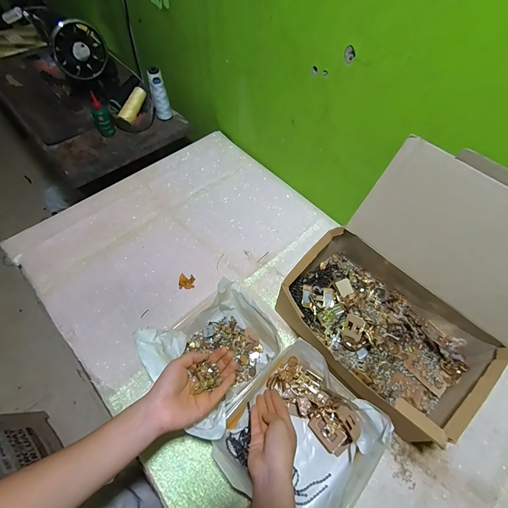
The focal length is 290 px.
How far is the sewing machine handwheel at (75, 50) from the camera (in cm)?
78.9
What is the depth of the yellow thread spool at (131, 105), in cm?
85.4
